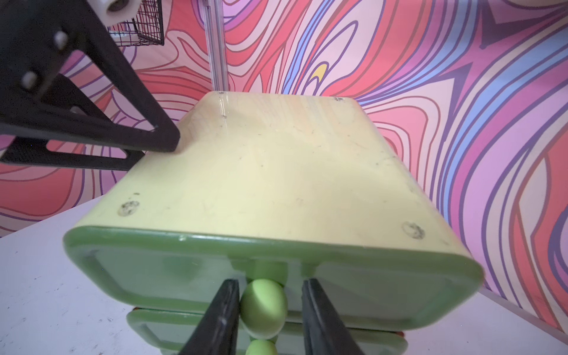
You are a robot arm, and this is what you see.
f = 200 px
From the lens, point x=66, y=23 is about 8.4 cm away.
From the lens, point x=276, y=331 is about 8.6 cm away.
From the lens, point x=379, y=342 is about 11.8 cm away.
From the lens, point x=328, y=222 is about 9.9 cm away.
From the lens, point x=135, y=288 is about 11.0 cm away.
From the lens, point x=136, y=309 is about 12.3 cm away.
